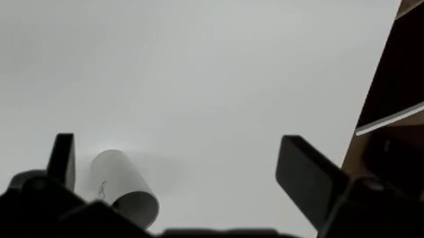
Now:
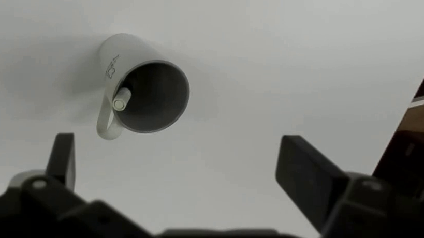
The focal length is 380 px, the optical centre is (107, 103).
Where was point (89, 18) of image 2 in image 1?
[81, 145]
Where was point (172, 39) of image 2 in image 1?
[145, 146]
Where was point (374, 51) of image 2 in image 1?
[305, 124]
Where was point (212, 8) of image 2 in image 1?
[171, 121]
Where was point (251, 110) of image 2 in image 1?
[215, 181]
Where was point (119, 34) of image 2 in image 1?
[105, 152]
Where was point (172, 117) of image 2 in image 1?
[149, 220]
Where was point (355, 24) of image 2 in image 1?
[286, 109]
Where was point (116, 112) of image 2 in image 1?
hidden
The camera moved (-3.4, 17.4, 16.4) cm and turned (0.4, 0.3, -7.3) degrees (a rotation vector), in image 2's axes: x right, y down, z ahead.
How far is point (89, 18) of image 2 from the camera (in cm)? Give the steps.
Same point in image 1: (81, 145)
Lens distortion: small
Corrected for the turn = (81, 145) rotated by (-0.4, -0.3, 7.3) degrees = (74, 144)
Parallax in y = 144 − 18 = 126 px
Pixels from centre = 144 − 103 = 41 px
Depth = (focal length × move down − pixels from centre × move ahead) / parallax = (380 × 17.4 − 41 × 16.4) / 126 = (6612 − 672.4) / 126 = 5939.6 / 126 = 47.1 cm
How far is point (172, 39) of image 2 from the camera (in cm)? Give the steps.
Same point in image 1: (145, 146)
Lens distortion: small
Corrected for the turn = (145, 146) rotated by (-0.4, -0.3, 7.3) degrees = (137, 153)
Parallax in y = 153 − 39 = 114 px
Pixels from centre = 153 − 103 = 50 px
Depth = (focal length × move down − pixels from centre × move ahead) / parallax = (380 × 17.4 − 50 × 16.4) / 114 = (6612 − 820) / 114 = 5792 / 114 = 50.8 cm
